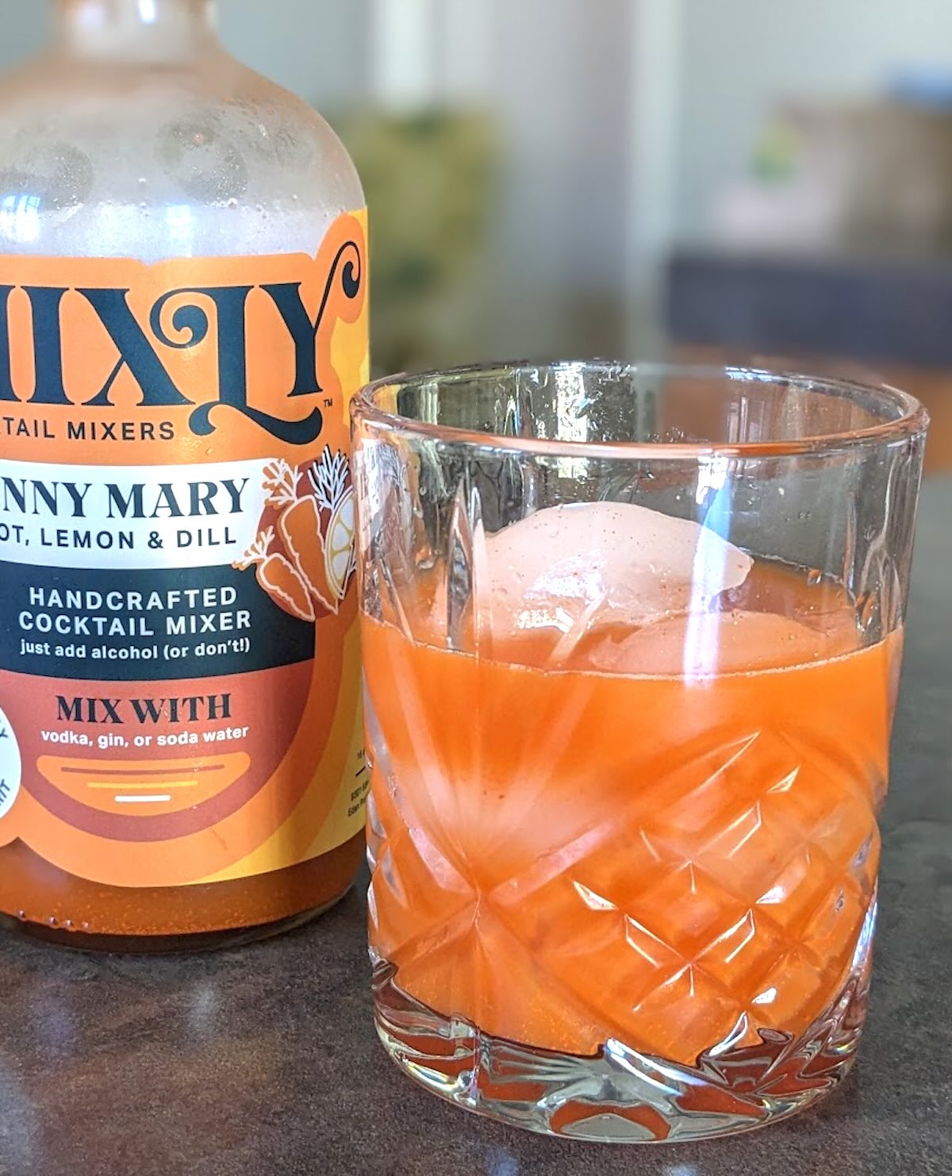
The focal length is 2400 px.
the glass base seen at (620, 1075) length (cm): 6.8
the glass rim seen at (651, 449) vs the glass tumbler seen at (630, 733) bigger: glass tumbler
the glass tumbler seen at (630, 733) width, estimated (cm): 7.8
